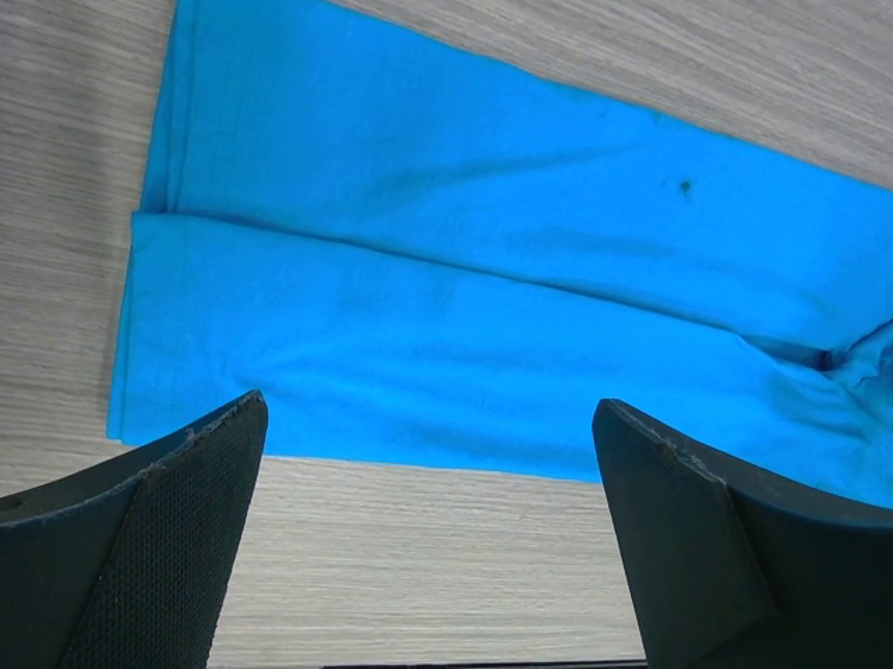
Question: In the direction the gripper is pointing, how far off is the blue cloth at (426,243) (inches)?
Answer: 5.0 in in the pointing direction.

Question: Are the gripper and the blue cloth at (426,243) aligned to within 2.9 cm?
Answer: no

